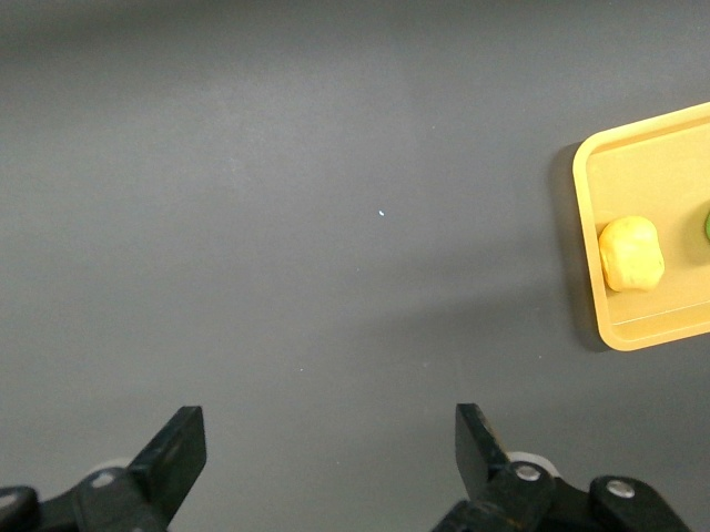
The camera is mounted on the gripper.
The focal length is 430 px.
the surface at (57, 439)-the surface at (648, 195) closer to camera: The surface at (648, 195)
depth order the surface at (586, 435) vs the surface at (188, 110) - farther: The surface at (586, 435)
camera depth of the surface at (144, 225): 20.4 inches
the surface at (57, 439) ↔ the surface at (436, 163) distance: 24.5 inches
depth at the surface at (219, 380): 22.1 inches
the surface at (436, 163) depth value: 19.7 inches
